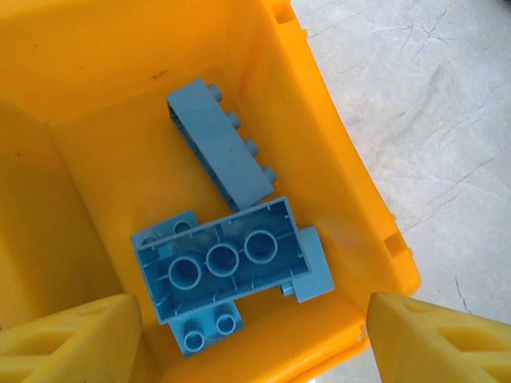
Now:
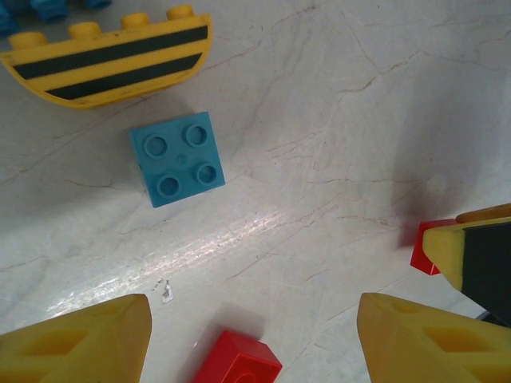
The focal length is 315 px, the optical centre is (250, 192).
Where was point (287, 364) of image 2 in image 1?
out of view
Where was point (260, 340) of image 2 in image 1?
out of view
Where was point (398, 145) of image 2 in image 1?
out of view
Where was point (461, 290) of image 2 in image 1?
out of view
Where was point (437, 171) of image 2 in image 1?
out of view
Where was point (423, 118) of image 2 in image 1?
out of view
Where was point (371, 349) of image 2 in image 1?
on the gripper
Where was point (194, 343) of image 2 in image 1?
out of view
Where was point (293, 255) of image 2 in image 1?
out of view
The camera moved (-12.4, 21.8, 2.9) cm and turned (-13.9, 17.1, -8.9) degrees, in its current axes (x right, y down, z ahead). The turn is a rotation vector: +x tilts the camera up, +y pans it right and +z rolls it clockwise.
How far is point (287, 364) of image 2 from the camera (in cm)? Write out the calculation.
In image 1: out of view, so can't triangulate
Depth by eye ≈ 20.0 cm
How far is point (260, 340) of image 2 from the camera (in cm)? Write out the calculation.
In image 1: out of view, so can't triangulate
Depth by eye ≈ 18.6 cm
